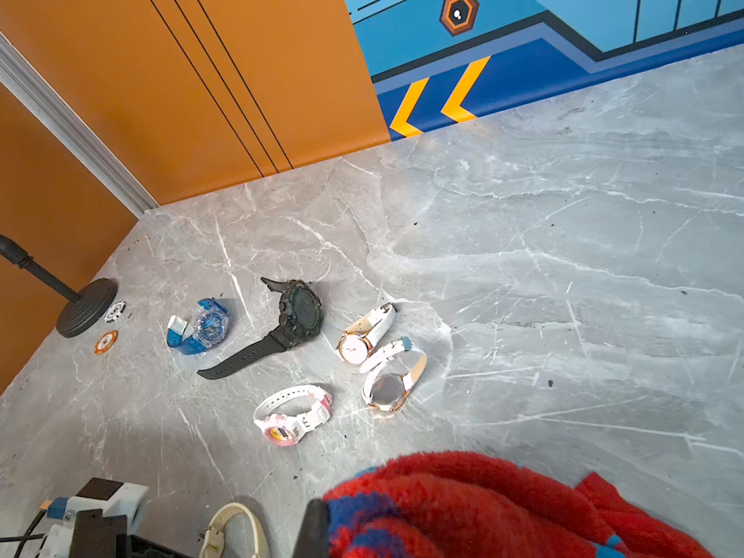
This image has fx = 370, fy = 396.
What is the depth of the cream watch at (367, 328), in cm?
34.0
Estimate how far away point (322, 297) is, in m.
0.417
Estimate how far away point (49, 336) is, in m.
0.659
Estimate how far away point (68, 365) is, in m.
0.564
